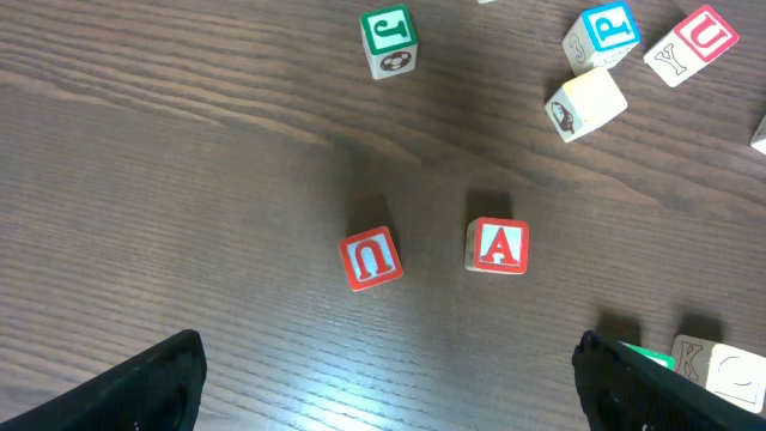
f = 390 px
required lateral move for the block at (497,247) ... right
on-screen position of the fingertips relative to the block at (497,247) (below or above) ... below
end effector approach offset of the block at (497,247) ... 5 inches
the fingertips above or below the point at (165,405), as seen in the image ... above
